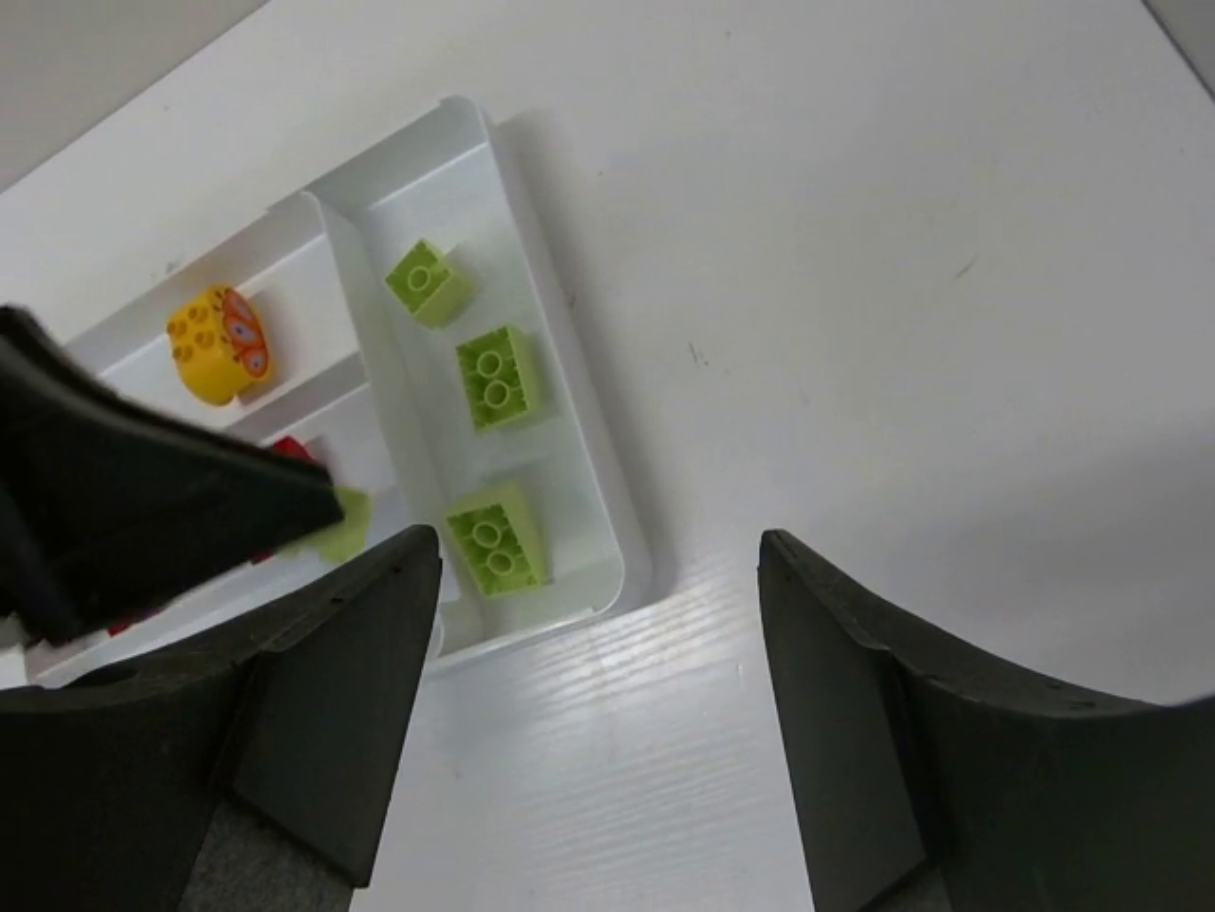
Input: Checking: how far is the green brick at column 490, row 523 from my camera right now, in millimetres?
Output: The green brick at column 490, row 523 lies at roughly 340 mm from the camera.
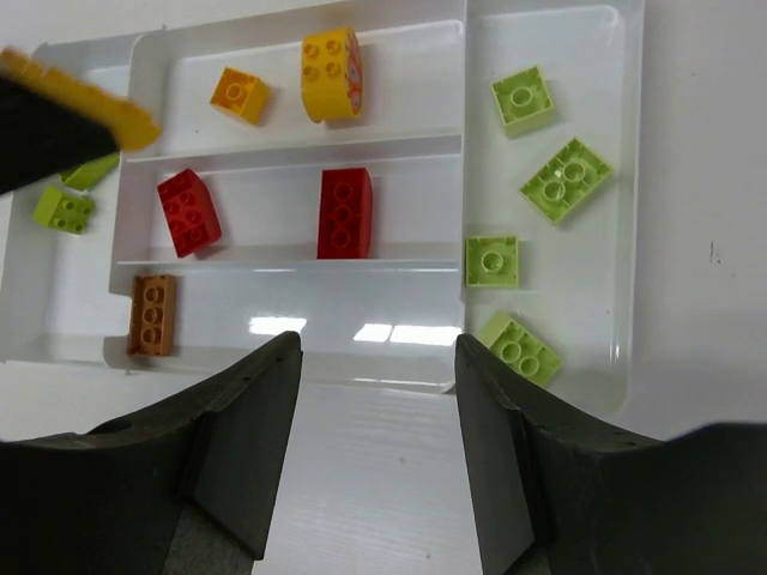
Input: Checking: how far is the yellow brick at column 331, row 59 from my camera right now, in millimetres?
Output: The yellow brick at column 331, row 59 lies at roughly 313 mm from the camera.
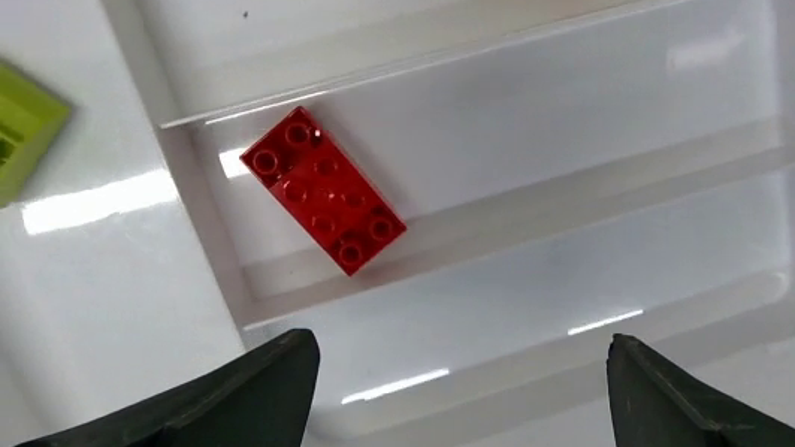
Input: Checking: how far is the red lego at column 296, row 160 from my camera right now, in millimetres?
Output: The red lego at column 296, row 160 lies at roughly 228 mm from the camera.
